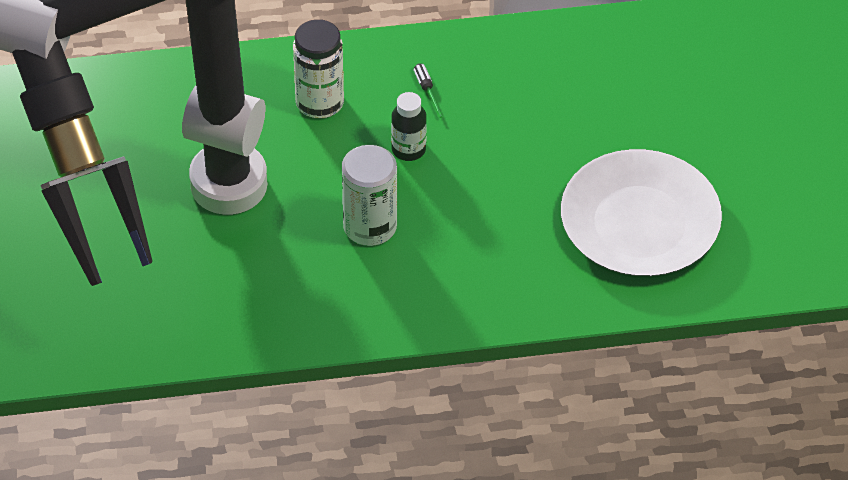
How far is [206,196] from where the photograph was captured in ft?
11.118

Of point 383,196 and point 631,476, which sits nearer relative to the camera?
point 383,196

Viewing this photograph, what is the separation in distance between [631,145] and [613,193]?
0.085 meters

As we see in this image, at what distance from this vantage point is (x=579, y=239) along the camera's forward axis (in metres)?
3.367

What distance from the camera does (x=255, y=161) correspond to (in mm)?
3418

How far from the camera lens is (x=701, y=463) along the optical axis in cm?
414.6

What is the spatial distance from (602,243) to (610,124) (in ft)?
0.645

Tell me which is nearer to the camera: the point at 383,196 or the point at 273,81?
the point at 383,196

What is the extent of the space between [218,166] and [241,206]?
6.4 centimetres

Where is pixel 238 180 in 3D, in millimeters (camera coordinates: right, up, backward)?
(-228, 73, -3391)

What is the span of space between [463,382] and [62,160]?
1.260m

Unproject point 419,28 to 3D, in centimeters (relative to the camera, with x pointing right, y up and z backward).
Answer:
(-0.6, 27.6, -360.3)

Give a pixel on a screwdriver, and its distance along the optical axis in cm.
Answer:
(425,82), 352.6 cm

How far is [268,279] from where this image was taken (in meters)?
3.350

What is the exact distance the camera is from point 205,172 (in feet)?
11.178

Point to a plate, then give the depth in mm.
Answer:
(641, 212), 3413 mm

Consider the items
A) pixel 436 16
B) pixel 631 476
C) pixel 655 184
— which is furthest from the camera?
pixel 436 16

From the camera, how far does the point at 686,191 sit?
3.425 metres

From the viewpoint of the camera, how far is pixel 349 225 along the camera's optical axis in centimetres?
336.4
